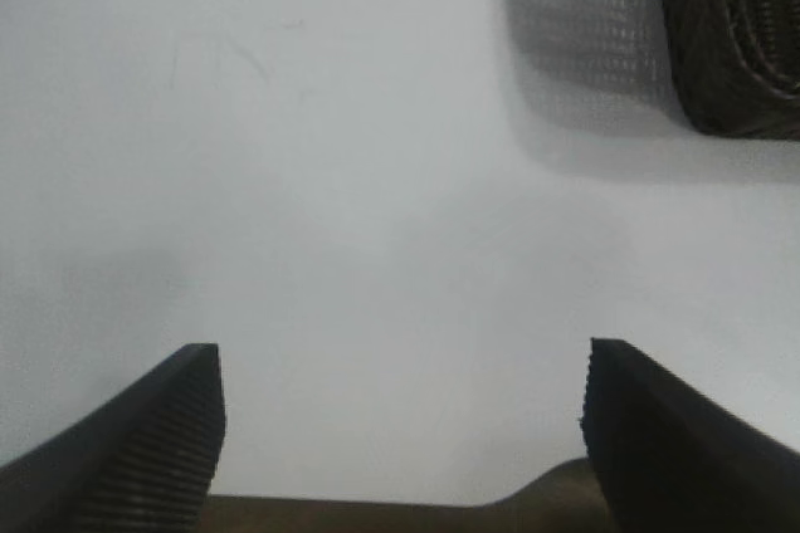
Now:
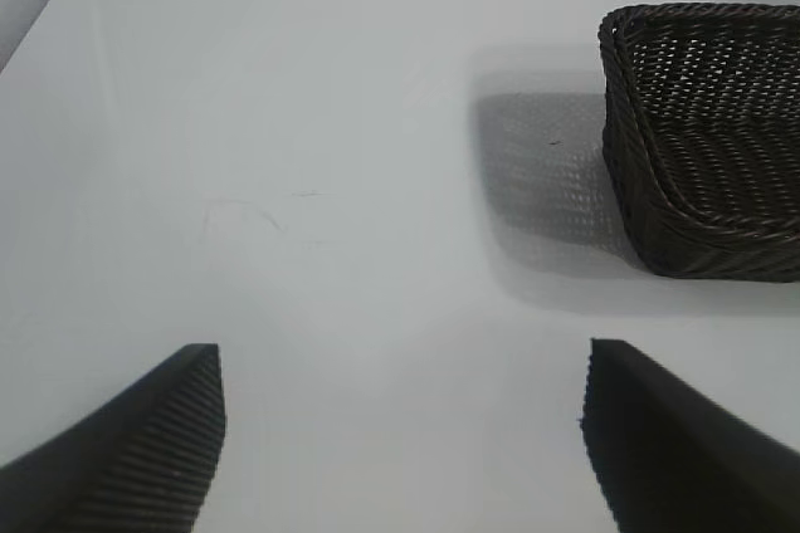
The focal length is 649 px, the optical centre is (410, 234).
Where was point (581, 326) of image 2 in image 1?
[609, 195]
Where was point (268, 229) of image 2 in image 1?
[247, 67]
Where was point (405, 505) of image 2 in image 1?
[404, 392]
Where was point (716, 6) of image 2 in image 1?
out of view
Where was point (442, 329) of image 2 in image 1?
[449, 197]
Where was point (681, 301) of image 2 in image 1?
[726, 166]
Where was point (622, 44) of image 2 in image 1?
out of view
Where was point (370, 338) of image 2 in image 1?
[368, 206]
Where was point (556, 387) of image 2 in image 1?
[574, 267]
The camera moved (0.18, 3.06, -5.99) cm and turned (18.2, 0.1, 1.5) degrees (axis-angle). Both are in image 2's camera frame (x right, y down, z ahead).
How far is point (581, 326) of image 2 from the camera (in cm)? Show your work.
Same point in image 1: (609, 195)
Lens distortion: small
With the camera's turn undone = (609, 195) rotated by (-18.2, -0.1, -1.5) degrees = (616, 399)
Parallax in y = 399 - 326 = 73 px
Pixels from centre = 399 - 234 = 165 px
Depth = (focal length * move down - pixels from centre * move ahead) / parallax = (649 * 3.06 - 165 * (-5.99)) / 73 = (1985.94 - (-988.35)) / 73 = 2974.29 / 73 = 40.7 cm
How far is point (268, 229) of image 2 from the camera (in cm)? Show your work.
Same point in image 1: (247, 67)
Lens distortion: small
With the camera's turn undone = (247, 67) rotated by (-18.2, -0.1, -1.5) degrees = (249, 281)
Parallax in y = 281 - 229 = 52 px
Pixels from centre = 281 - 234 = 47 px
Depth = (focal length * move down - pixels from centre * move ahead) / parallax = (649 * 3.06 - 47 * (-5.99)) / 52 = (1985.94 - (-281.53)) / 52 = 2267.47 / 52 = 43.6 cm
